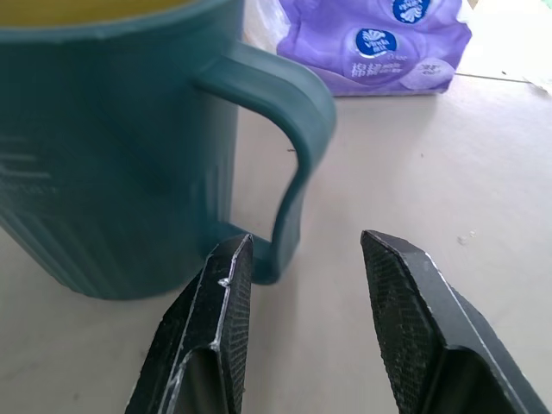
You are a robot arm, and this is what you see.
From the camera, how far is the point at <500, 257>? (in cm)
I'd estimate 15.3 cm.
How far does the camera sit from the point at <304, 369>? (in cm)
Depth: 11.0 cm.
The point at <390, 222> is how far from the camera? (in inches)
The camera is 6.2 in from the point at <390, 222>.
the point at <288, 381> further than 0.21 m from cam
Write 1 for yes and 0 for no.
0
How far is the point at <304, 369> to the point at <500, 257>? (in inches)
Around 4.2 in.
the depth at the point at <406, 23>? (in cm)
The depth is 20.7 cm.
